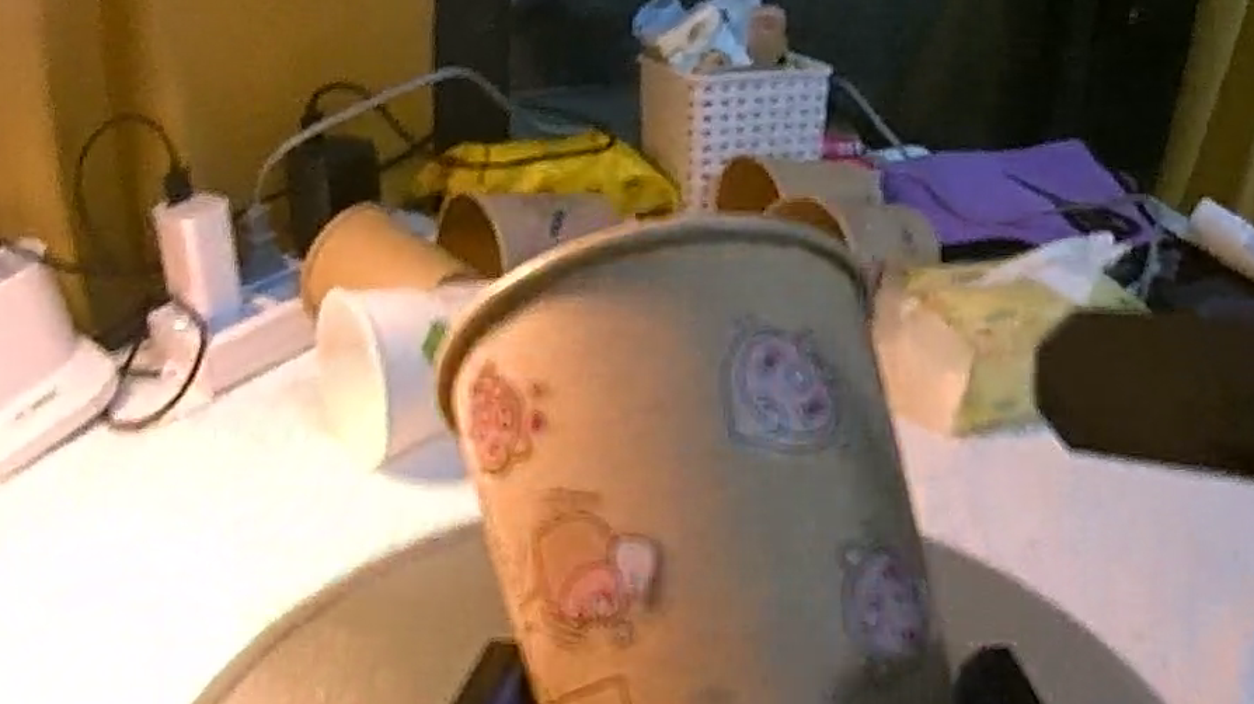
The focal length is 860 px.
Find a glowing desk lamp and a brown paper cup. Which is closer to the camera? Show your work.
Glowing desk lamp: at (11, 382), depth ≈ 31.3 cm
Brown paper cup: at (665, 407), depth ≈ 10.2 cm
Compare the depths: 10.2 < 31.3
Closer: brown paper cup
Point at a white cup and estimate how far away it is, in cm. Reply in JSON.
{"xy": [378, 337], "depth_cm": 30.0}
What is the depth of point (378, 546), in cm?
29.6
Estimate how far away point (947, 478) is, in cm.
35.5
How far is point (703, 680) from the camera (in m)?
0.095
